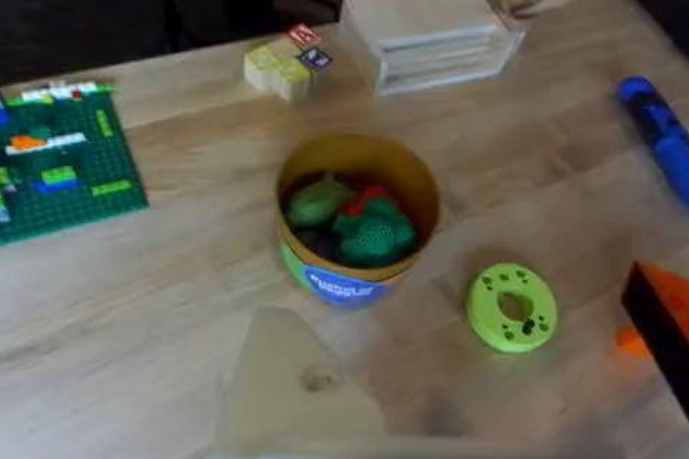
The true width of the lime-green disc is three inches.
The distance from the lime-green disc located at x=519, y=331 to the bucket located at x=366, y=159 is eight inches.
